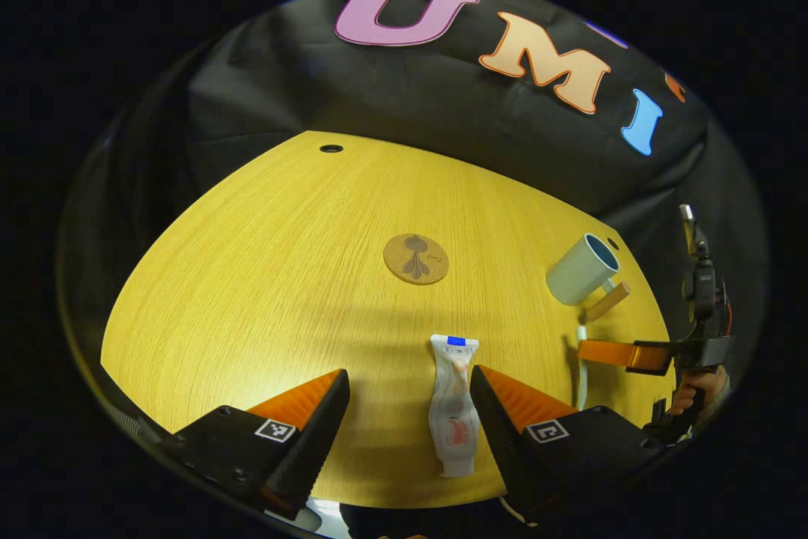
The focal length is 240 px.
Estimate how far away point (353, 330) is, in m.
0.21
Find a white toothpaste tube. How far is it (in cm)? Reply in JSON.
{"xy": [454, 420], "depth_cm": 16.2}
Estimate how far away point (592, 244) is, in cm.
27.6
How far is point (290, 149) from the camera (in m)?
0.40
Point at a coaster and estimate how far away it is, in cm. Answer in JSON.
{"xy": [414, 255], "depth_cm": 29.1}
